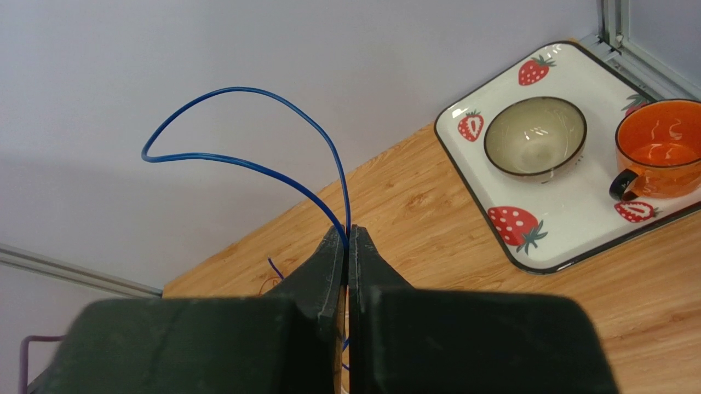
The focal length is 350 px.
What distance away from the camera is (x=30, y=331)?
2.343ft

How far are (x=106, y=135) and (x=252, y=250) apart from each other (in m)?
0.379

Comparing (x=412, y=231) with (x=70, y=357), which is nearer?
(x=70, y=357)

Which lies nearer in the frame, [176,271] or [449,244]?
[449,244]

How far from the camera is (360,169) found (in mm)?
748

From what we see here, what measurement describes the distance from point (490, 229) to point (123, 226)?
0.739m

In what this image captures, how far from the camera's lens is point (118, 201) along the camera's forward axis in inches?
27.65

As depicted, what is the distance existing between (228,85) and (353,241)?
513mm

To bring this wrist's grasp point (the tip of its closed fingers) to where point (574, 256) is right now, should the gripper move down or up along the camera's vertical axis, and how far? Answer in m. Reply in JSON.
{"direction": "down", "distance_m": 0.060}

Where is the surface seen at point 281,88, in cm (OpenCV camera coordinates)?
(-10.7, -17.7, 58.1)

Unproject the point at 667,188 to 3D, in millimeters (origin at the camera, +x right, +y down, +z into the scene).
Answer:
(365, -8, 396)

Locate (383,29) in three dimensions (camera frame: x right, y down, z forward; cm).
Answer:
(5.8, -25.5, 53.8)

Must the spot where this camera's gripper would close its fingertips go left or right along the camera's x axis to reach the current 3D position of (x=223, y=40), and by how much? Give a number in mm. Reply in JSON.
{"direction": "left", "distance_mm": 176}

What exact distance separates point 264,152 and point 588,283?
0.552 meters

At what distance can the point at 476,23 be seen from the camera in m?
0.559

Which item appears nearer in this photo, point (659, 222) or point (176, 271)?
point (659, 222)

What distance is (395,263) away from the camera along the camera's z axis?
0.597 meters

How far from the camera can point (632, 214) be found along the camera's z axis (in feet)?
1.420

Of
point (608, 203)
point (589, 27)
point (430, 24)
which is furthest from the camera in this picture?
point (589, 27)

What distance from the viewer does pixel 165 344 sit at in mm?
31

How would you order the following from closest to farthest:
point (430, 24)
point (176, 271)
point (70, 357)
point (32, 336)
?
point (70, 357)
point (430, 24)
point (32, 336)
point (176, 271)

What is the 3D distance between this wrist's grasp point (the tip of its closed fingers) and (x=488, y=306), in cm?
11.8

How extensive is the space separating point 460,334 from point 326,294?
49 mm

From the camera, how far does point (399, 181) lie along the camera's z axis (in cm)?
67.3

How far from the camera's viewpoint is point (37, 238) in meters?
0.741

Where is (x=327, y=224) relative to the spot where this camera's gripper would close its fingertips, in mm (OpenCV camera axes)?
(-38, 42, 578)

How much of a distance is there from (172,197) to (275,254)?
0.243 meters
